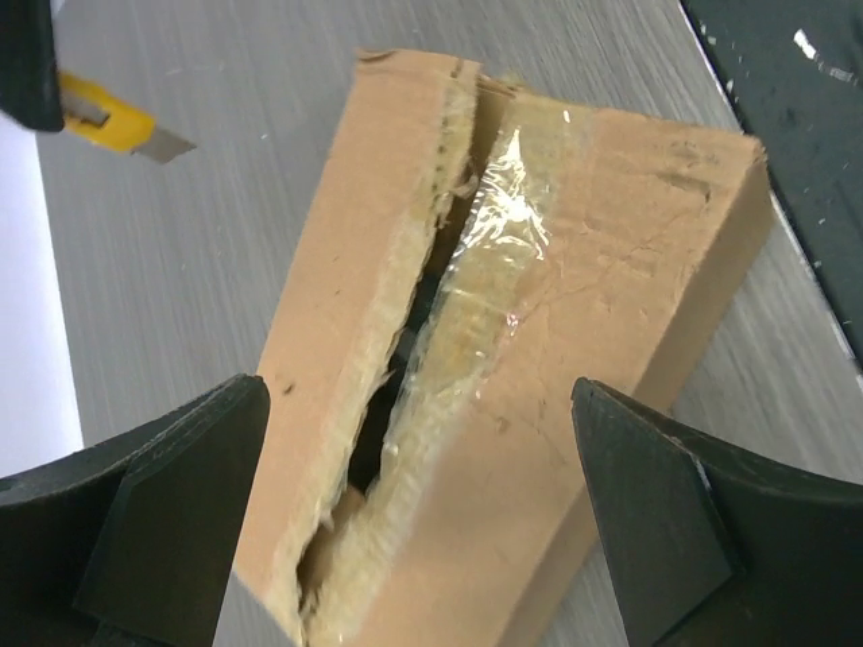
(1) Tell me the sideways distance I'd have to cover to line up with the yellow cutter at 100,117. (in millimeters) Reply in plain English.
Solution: It's 131 mm to the left.
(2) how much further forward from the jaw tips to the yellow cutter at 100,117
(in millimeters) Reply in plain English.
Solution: Close to 121 mm.
